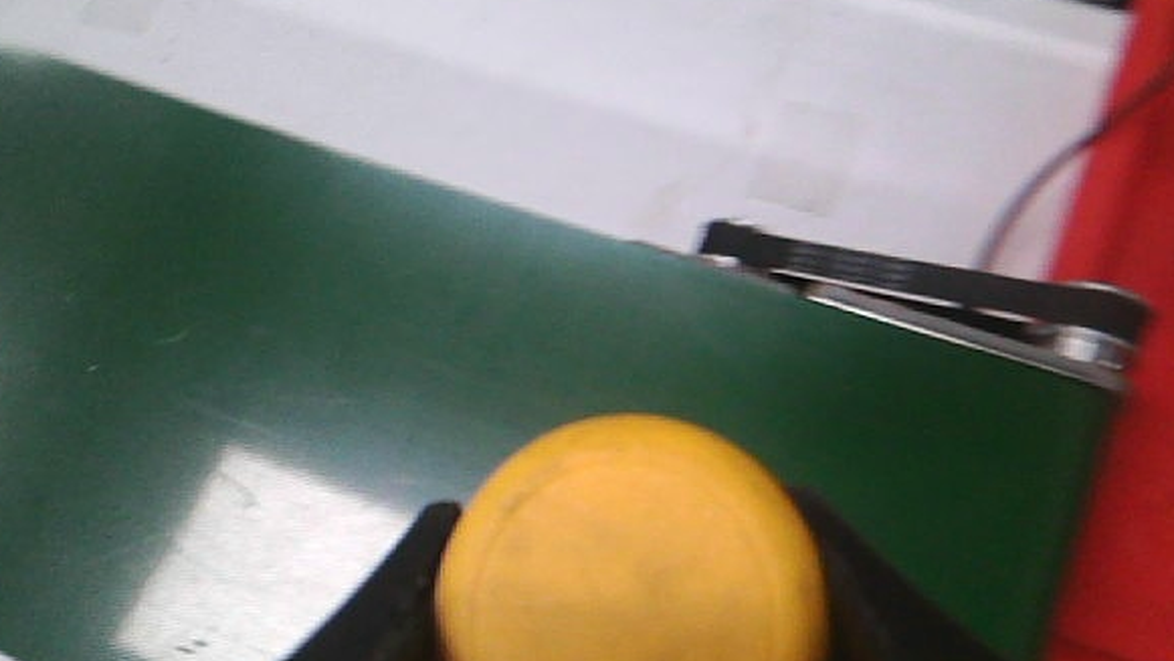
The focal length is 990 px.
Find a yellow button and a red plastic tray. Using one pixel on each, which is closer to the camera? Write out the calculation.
Yellow button: at (631, 599), depth ~ 8.5 cm
Red plastic tray: at (1156, 639), depth ~ 27.5 cm
Depths: 8.5 < 27.5
Closer to the camera: yellow button
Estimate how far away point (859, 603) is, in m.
0.09
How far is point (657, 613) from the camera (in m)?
0.09
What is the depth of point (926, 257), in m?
0.33
